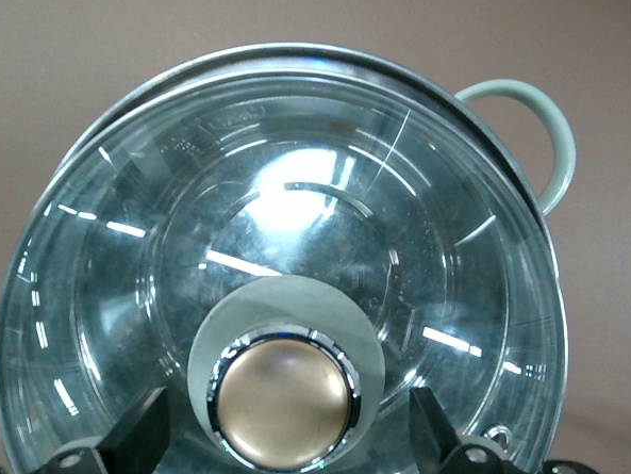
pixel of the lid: [292, 192]
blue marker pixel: Blue marker not visible.
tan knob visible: Yes.
